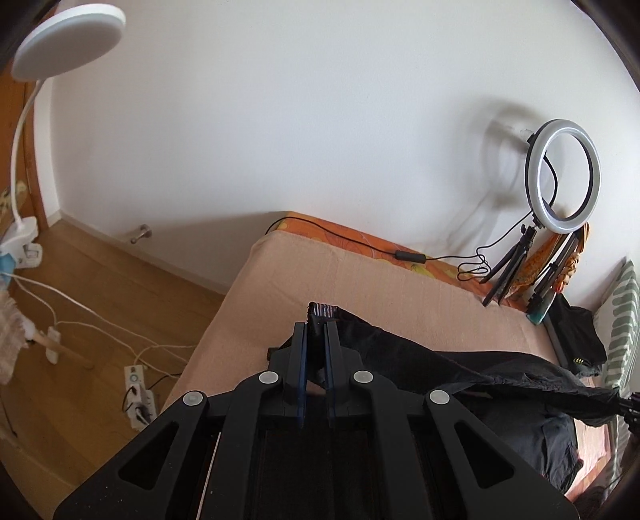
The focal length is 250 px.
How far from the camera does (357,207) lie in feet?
1.68

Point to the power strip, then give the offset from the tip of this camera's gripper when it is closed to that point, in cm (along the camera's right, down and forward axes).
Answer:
[136, 388], offset (-44.8, 27.1, 30.5)

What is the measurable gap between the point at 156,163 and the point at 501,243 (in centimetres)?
91.5

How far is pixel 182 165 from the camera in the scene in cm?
51.1

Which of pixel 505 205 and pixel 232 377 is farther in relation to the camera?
pixel 505 205

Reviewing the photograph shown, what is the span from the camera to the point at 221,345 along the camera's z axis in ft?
0.84

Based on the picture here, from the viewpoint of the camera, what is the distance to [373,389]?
0.243 feet

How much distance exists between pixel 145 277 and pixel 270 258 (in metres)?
0.59

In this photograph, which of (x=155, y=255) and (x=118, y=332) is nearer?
(x=118, y=332)

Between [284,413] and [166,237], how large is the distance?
75.5 cm

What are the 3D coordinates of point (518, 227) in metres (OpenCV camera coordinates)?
(0.503, -0.095, 0.451)

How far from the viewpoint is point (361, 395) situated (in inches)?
2.94

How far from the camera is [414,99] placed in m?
0.36

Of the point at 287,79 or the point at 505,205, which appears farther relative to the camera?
the point at 505,205

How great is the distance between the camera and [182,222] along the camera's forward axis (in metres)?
0.61

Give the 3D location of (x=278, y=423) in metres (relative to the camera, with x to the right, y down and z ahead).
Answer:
(-0.012, 0.051, 0.067)

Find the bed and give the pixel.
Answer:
(360,280)

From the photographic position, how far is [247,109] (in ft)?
1.37

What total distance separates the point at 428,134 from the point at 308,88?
247 mm

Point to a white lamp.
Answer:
[68, 36]
